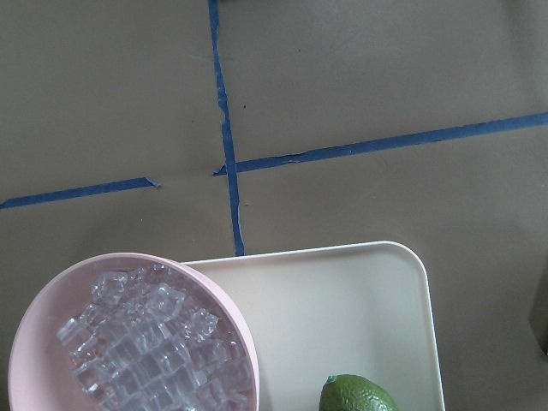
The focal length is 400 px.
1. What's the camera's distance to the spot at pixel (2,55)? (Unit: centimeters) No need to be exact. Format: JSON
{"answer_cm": 45}
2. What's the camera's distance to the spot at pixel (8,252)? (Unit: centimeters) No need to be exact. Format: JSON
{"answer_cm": 43}
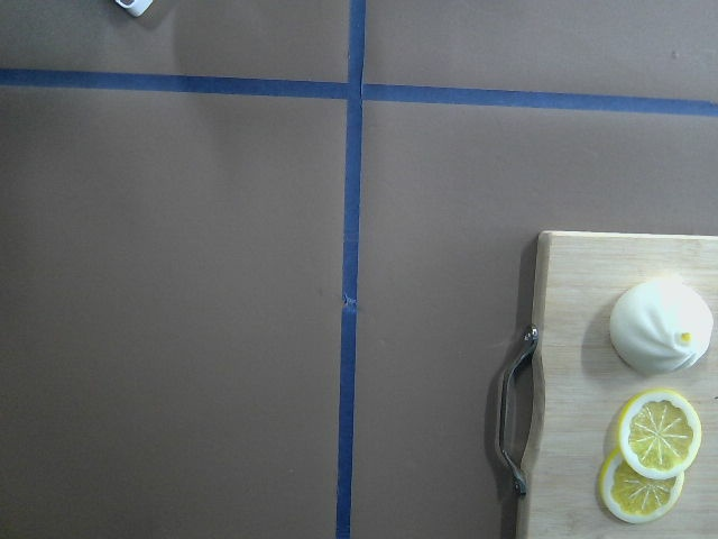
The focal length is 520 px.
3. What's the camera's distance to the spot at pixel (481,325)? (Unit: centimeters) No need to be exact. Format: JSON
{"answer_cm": 35}
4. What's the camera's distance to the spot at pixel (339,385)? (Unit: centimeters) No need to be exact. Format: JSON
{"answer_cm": 34}
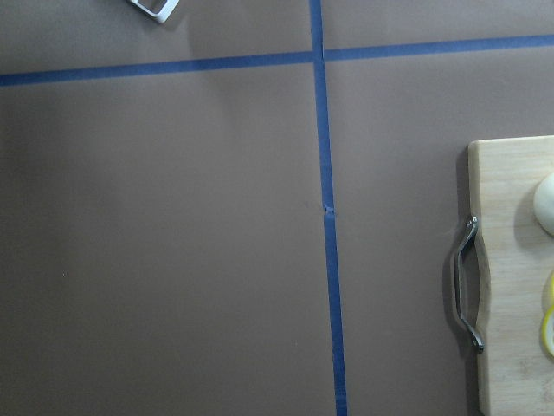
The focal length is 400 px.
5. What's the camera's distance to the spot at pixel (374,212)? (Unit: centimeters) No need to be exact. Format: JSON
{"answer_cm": 35}
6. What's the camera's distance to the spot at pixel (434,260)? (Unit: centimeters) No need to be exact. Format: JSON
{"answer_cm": 35}
